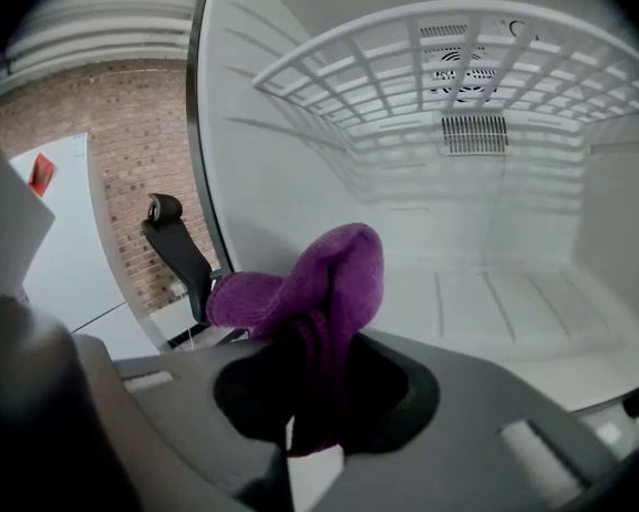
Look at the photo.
<question>Which one is closer to the lens, the spot at 471,224 or the purple cloth seen at 325,289, in this image?</question>
<answer>the purple cloth seen at 325,289</answer>
<question>Report the point-to-point distance between the purple cloth seen at 325,289 and the spot at 330,166. I need it in centimetres. No need to be exact.</question>
<answer>14 cm</answer>
<question>Is the spot at 358,283 nearer than 6.3 cm to the camera or not? True or false?</question>
<answer>false</answer>
